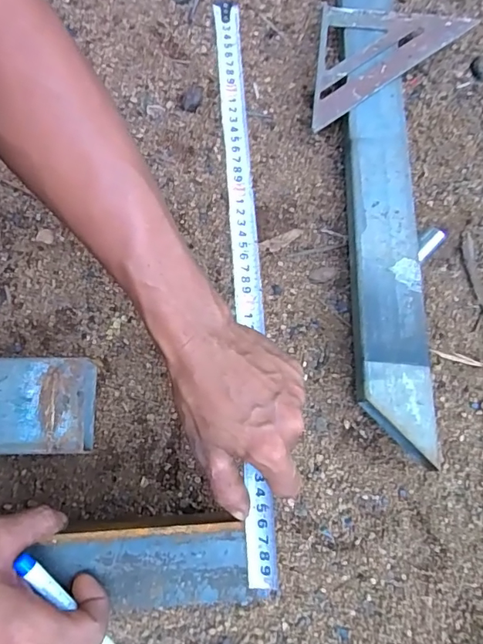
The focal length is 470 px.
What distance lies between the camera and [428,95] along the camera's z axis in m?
0.571

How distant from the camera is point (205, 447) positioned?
31.1 cm

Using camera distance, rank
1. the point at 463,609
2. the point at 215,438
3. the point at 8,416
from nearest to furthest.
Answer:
the point at 215,438 < the point at 8,416 < the point at 463,609

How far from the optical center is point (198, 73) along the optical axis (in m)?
0.552

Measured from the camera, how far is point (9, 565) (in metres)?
0.280

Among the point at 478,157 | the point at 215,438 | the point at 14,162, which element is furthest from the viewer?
the point at 478,157

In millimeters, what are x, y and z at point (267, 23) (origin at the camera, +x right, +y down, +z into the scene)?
(31, -372, 578)

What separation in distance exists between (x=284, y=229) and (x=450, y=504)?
1.028 feet

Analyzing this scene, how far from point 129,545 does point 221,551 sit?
63 millimetres

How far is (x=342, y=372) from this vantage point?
0.467 m

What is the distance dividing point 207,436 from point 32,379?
0.587 ft

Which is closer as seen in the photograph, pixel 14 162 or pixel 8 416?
pixel 14 162

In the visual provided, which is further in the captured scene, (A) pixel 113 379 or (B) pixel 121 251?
(A) pixel 113 379

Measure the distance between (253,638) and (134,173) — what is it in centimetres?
37.8

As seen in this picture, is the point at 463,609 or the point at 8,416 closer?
the point at 8,416

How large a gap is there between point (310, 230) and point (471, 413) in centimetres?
24.5

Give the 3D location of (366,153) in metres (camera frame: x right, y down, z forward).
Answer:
(0.130, -0.177, 0.495)

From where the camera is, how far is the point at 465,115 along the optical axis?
1.877 feet

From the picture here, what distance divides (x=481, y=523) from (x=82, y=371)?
1.268 ft

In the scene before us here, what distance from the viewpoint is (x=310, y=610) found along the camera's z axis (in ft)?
1.342

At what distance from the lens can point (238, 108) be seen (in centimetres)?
42.0

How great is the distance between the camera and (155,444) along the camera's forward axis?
0.437 metres

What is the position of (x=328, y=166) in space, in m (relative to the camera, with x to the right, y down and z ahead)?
(0.098, -0.177, 0.536)
